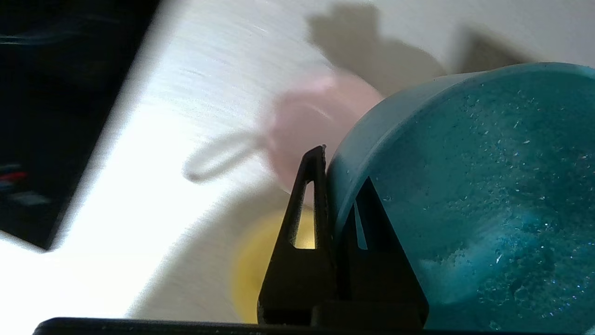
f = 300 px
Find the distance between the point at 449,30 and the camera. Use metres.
0.331 m
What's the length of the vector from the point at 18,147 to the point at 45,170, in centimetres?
3.4 cm
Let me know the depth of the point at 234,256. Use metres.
0.312 m
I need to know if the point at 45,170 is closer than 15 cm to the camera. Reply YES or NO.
NO
